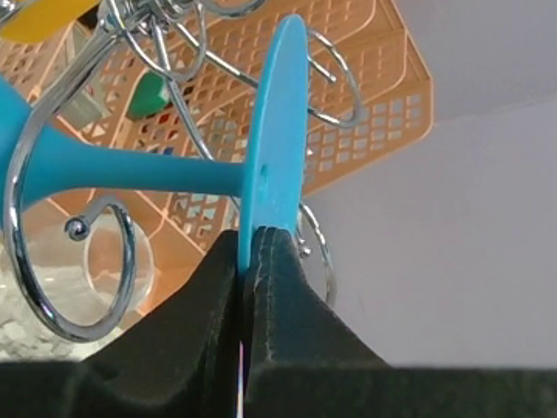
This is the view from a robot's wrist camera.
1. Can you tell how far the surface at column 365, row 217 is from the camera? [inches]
40.3 in
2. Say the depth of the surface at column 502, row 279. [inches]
34.9 in
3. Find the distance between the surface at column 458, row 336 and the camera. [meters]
0.891 m
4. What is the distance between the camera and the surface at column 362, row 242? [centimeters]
101.3 cm
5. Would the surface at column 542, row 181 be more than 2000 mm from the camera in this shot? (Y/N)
N
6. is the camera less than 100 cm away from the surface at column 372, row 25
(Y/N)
Y
